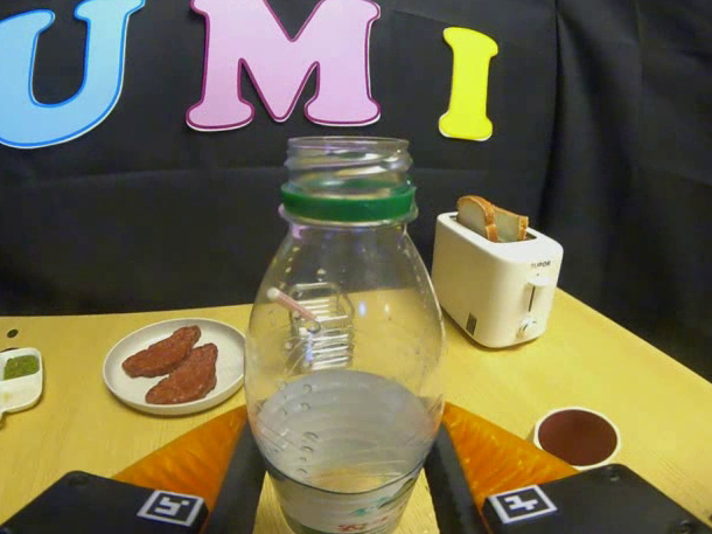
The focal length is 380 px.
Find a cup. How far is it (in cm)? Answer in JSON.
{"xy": [576, 431], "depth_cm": 23.7}
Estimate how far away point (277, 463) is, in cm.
9.8
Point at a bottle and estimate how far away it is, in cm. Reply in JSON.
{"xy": [347, 318], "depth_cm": 8.9}
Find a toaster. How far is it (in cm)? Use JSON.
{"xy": [493, 277], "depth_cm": 46.4}
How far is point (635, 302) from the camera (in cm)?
83.6
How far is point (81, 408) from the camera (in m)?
0.33
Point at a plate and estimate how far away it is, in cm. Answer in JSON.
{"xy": [130, 388], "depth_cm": 37.7}
